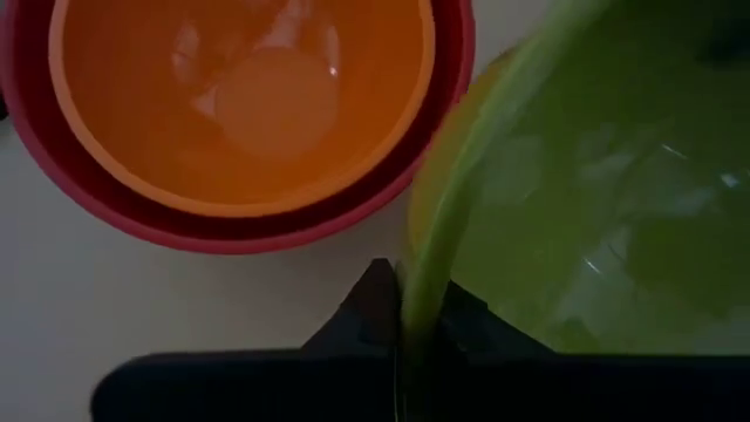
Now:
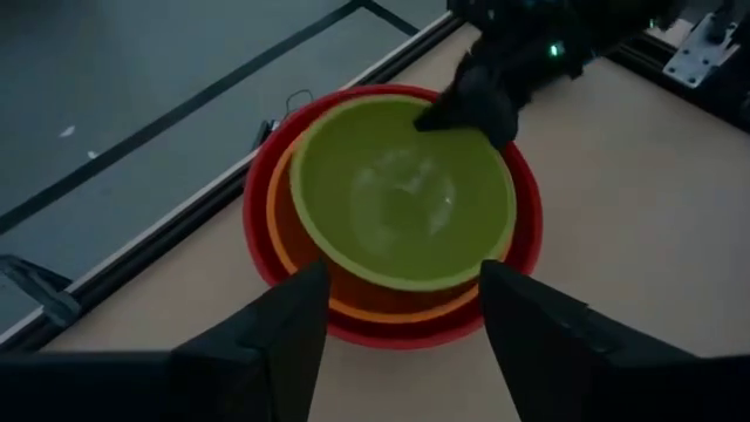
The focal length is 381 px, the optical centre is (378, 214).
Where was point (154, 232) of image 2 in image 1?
out of view
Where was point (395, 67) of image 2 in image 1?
out of view
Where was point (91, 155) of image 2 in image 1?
out of view
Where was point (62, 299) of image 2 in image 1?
out of view
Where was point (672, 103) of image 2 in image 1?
out of view
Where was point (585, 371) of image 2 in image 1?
on the gripper
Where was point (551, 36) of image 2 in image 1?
out of view
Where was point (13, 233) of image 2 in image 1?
out of view
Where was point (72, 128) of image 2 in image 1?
out of view
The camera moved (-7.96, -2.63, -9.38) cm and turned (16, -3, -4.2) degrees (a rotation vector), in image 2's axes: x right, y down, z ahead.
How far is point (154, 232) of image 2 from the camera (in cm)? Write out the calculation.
Match in image 1: out of view, so can't triangulate
Depth ≈ 42.3 cm
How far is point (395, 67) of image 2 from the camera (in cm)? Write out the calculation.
Match in image 1: out of view, so can't triangulate
Depth ≈ 56.2 cm
